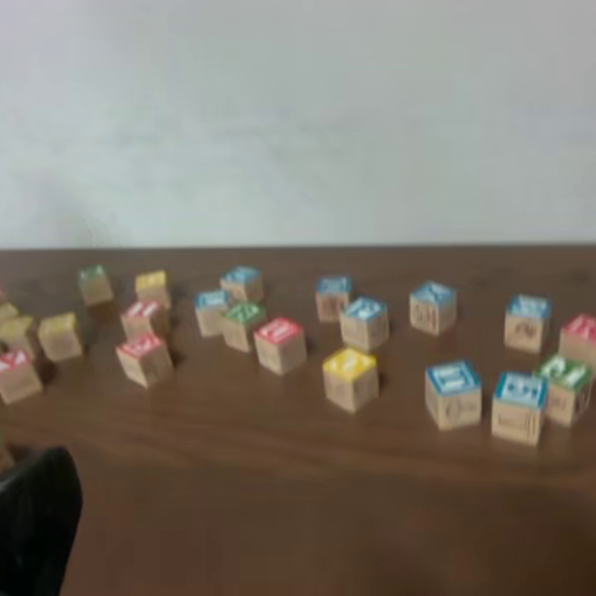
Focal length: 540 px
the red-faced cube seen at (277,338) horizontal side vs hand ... left
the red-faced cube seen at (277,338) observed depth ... 426 millimetres
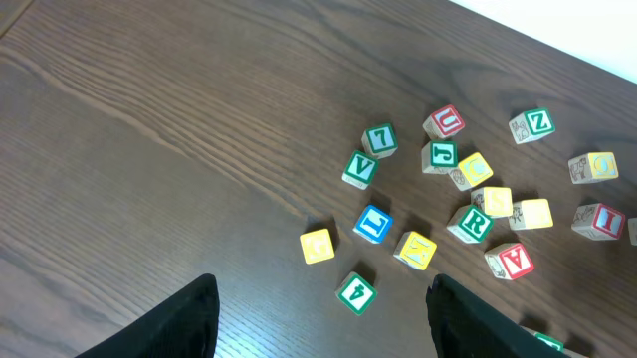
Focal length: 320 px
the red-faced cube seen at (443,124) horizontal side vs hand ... right
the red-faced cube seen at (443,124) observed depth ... 362 millimetres
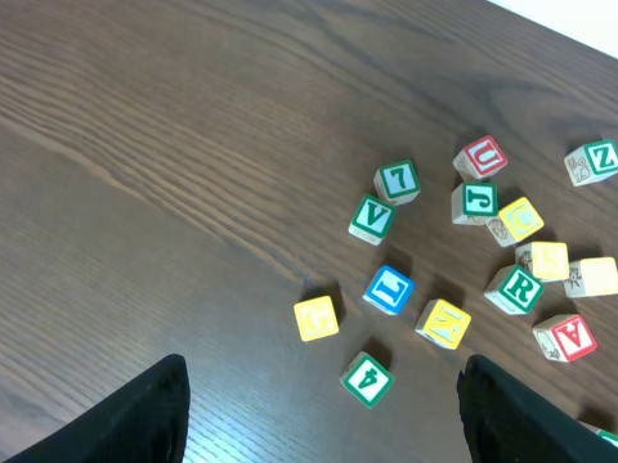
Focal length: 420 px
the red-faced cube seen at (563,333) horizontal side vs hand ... right
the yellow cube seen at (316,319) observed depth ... 330 millimetres
